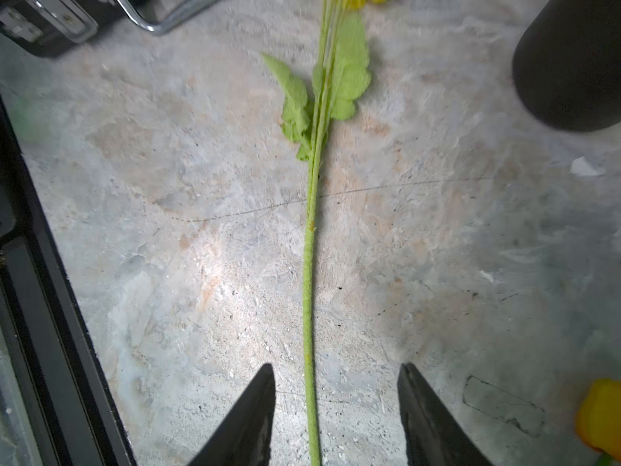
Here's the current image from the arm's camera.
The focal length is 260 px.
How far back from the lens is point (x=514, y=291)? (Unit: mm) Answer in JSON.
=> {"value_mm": 185}
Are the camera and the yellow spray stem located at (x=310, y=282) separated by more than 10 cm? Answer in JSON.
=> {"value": true}
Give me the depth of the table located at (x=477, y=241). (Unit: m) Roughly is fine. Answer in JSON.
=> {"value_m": 0.19}
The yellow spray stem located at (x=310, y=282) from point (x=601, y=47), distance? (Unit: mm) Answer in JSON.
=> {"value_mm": 231}
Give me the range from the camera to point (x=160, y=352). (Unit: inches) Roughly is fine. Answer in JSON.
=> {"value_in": 8}
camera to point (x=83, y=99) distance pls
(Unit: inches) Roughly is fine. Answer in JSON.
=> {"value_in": 10}
